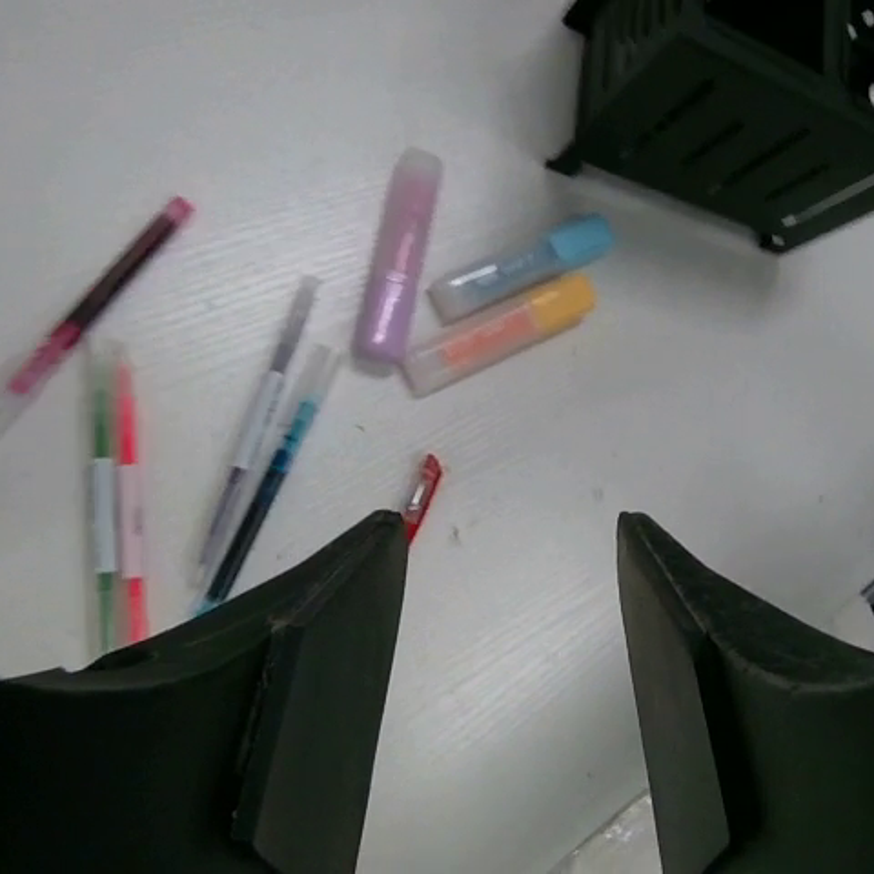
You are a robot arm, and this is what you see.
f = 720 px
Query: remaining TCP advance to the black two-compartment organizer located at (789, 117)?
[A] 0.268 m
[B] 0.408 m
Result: A
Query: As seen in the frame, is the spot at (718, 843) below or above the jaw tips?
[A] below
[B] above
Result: A
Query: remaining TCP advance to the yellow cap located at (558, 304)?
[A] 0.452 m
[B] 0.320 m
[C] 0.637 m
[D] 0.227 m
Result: D
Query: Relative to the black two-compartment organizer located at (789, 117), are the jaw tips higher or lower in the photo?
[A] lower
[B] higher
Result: A
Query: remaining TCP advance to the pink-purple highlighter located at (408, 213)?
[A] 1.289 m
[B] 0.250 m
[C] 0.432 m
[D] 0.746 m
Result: B
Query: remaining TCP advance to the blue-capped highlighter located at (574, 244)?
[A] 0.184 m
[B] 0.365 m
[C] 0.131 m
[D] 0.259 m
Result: D
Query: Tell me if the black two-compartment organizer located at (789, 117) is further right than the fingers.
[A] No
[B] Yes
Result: B
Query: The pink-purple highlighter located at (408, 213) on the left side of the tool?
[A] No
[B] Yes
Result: B
